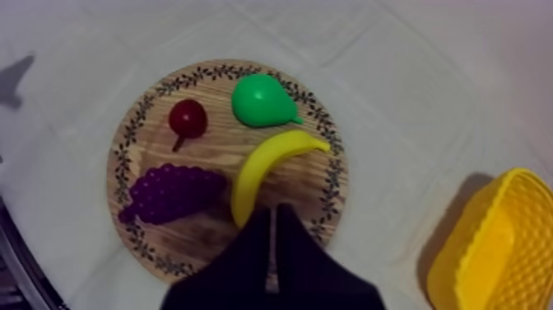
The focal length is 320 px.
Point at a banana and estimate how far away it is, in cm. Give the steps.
Position in the image: (267, 165)
Opposite edges: (231, 203), (309, 134)
Size in the image = √((309 − 231)² + (203 − 134)²) = 104 px
Real size ≈ 12.3 cm
Depth = focal length × real size ÷ size in the image = 320 × 12.3 ÷ 104 = 37.8 cm
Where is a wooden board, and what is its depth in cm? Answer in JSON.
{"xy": [121, 165], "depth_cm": 36.8}
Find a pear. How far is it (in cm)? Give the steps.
Position in the image: (262, 101)
Opposite edges: (231, 104), (291, 97)
Size in the image = √((291 − 231)² + (104 − 97)²) = 60 px
Real size ≈ 7.2 cm
Depth = focal length × real size ÷ size in the image = 320 × 7.2 ÷ 60 = 38.4 cm
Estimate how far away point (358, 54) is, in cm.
46.3
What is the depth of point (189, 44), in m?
0.433
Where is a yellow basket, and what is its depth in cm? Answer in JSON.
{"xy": [494, 248], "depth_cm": 40.1}
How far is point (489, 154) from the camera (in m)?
0.448
